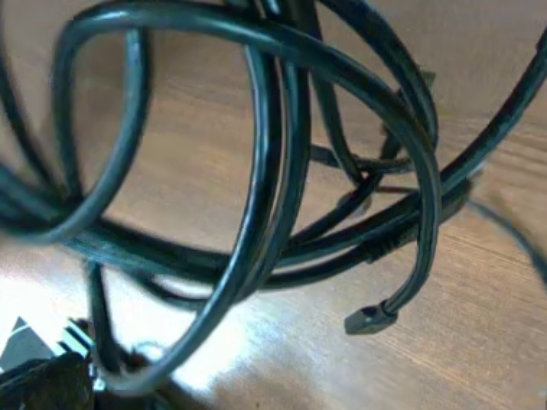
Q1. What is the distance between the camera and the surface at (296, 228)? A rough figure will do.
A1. 48 centimetres

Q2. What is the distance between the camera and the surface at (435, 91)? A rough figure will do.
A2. 43 centimetres

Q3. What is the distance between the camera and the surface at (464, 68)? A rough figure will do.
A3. 42 centimetres

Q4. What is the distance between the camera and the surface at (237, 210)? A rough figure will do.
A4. 54 centimetres

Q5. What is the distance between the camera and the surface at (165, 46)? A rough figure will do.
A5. 74 centimetres

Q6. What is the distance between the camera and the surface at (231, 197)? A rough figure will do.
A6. 55 centimetres

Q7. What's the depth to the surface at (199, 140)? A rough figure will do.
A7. 62 centimetres

